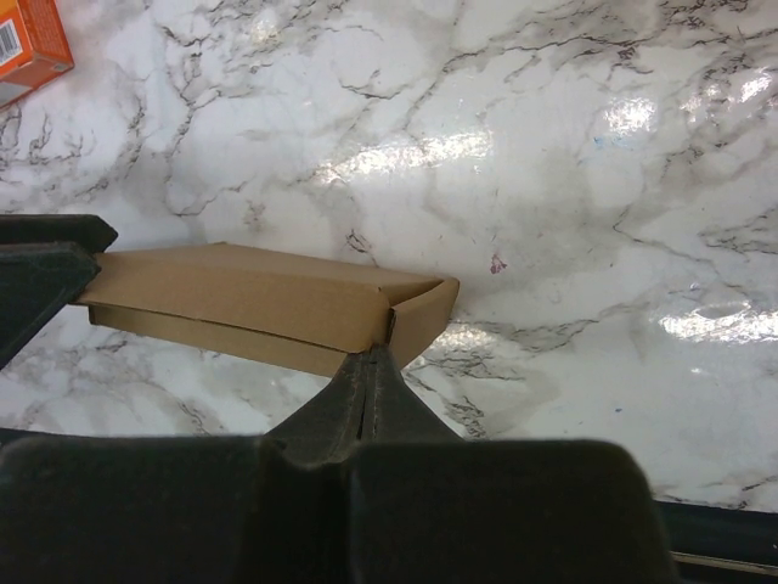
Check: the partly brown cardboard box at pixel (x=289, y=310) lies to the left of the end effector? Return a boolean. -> true
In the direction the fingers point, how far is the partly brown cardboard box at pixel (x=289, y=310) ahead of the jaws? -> 0.014 metres
